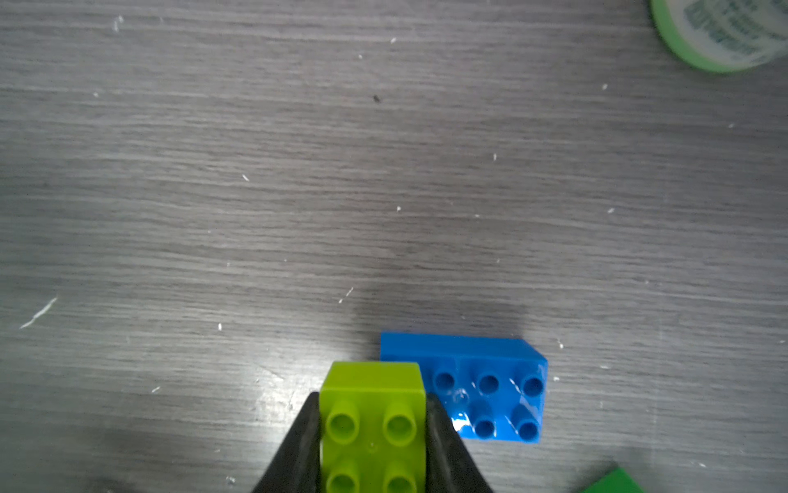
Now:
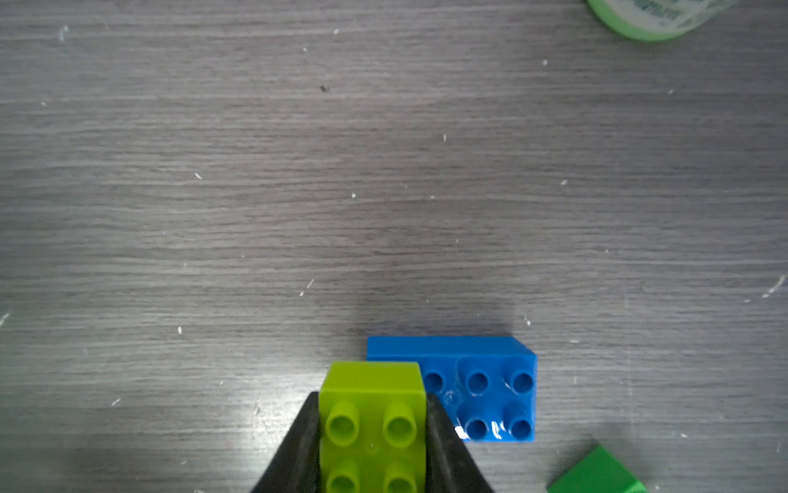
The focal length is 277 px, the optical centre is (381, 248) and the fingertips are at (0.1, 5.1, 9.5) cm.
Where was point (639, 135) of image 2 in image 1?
[693, 168]
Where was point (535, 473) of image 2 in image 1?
[553, 488]
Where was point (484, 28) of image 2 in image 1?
[546, 47]
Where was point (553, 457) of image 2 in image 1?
[572, 475]
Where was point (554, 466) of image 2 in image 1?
[572, 483]
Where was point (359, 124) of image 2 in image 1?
[410, 137]
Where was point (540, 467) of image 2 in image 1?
[558, 483]
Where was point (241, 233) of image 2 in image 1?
[284, 238]
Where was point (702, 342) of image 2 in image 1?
[731, 377]
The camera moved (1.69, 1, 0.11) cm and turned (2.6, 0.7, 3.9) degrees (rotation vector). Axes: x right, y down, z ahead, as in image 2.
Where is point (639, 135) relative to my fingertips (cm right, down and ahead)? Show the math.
Same point in image 1: (693, 168)
Lens distortion: small
Corrected for the turn = (693, 168) rotated by (-2.6, -0.7, -3.9) degrees = (676, 162)
Parallax in x = 676 - 639 = 37 px
Pixels from centre = 676 - 381 = 295 px
Depth = (focal length · move right - pixels from centre · move ahead) / parallax = (277 · 1.69 - 295 · 0.11) / 37 = (468.13 - 32.45) / 37 = 435.68 / 37 = 11.8 cm
Right of the camera ≈ 11.1 cm
Down from the camera ≈ -4.5 cm
Offset = (right, down, depth) - fingertips = (11.1, -4.5, 11.8) - (0.1, 5.1, 9.5) = (11.0, -9.6, 2.3) cm
Between the fingers? no
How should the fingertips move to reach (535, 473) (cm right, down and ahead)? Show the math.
Same point in image 1: (553, 488)
Lens distortion: small
Corrected for the turn = (553, 488) rotated by (-2.6, -0.7, -3.9) degrees = (572, 496)
Parallax in x = 572 - 535 = 37 px
Pixels from centre = 572 - 381 = 191 px
Depth = (focal length · move right - pixels from centre · move ahead) / parallax = (277 · 1.69 - 191 · 0.11) / 37 = (468.13 - 21.01) / 37 = 447.12 / 37 = 12.1 cm
Right of the camera ≈ 6.8 cm
Down from the camera ≈ 9.2 cm
Offset = (right, down, depth) - fingertips = (6.8, 9.2, 12.1) - (0.1, 5.1, 9.5) = (6.7, 4.1, 2.6) cm
Between the fingers? no
